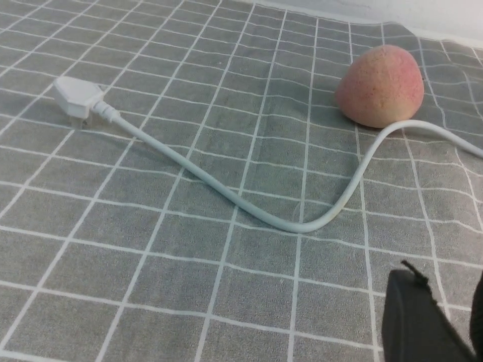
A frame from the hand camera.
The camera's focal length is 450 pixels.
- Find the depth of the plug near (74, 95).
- Around 34.0 centimetres.
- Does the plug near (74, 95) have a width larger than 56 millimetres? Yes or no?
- No.
